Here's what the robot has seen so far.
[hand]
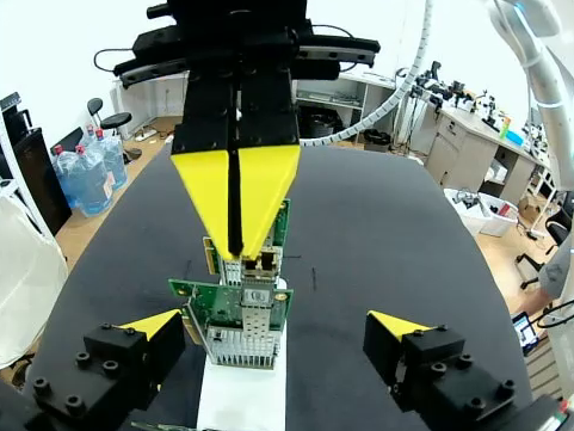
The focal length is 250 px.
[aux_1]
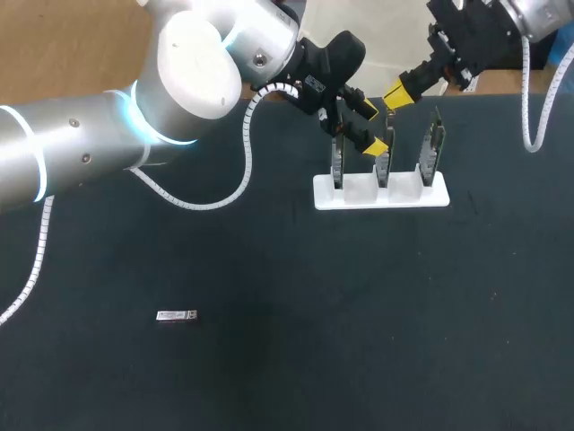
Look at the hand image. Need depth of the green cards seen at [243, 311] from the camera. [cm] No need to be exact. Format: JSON {"result_cm": 13}
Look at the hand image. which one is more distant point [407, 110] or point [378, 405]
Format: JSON {"result": "point [407, 110]"}
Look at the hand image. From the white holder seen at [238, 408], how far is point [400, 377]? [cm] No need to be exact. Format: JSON {"result_cm": 18}
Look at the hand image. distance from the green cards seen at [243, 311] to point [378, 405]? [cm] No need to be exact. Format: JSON {"result_cm": 19}
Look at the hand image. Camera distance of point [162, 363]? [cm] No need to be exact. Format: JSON {"result_cm": 7}
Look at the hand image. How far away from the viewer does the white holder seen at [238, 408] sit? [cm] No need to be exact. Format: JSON {"result_cm": 17}
